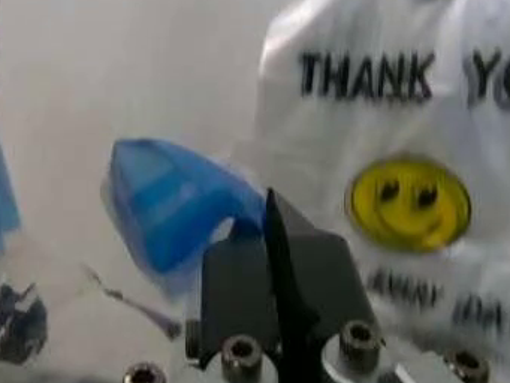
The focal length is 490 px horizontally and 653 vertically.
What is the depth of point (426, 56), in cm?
41.6
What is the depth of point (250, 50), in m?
0.555
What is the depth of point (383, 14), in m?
0.443
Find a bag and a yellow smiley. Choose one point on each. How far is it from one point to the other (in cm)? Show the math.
Bag: pixel (459, 97), depth ≈ 39.7 cm
Yellow smiley: pixel (409, 202), depth ≈ 41.7 cm
Offset across the image ≈ 7.3 cm
Depth offset = 41.7 − 39.7 = 2.0 cm
Straight-line distance = √(offset across the image² + depth offset²) = √(7.3² + 2.0²) = 7.6 cm
